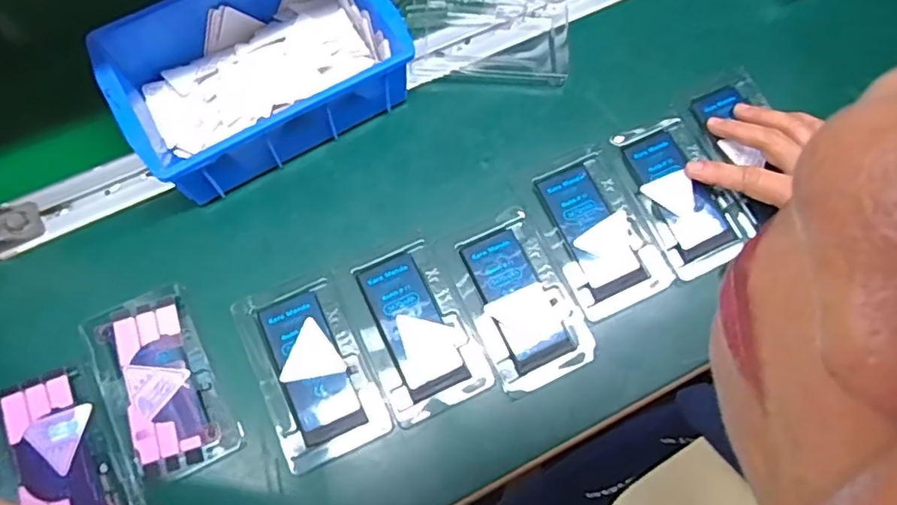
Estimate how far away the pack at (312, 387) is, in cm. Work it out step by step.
Endpoints: (279, 286), (346, 455)
True span: about 12.7 cm
Span in pixels = sqrt((346 - 279)^2 + (455 - 286)^2) = 182 px
Focal length: about 600 px
Depth = focal length * true span / span in pixels = 600 * 12.7 / 182 = 41.9 cm
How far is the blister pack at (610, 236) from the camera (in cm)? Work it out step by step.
Endpoints: (557, 161), (634, 304)
True span: about 12.5 cm
Span in pixels = sqrt((634 - 557)^2 + (304 - 161)^2) = 162 px
Depth = focal length * true span / span in pixels = 600 * 12.5 / 162 = 46.3 cm
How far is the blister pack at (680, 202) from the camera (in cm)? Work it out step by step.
Endpoints: (642, 126), (722, 266)
True span: about 12.6 cm
Span in pixels = sqrt((722 - 642)^2 + (266 - 126)^2) = 161 px
Depth = focal length * true span / span in pixels = 600 * 12.6 / 161 = 47.0 cm
